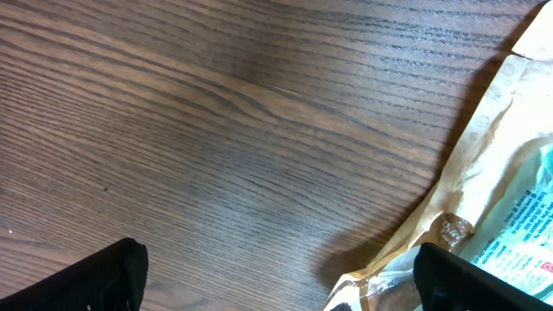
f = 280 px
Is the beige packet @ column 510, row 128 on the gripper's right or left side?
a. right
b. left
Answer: a.
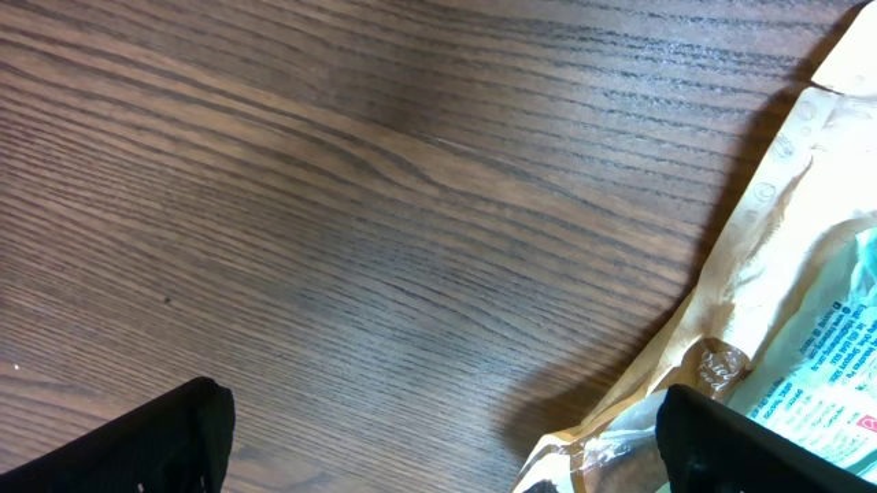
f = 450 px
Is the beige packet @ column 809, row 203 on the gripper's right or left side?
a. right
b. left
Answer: a.
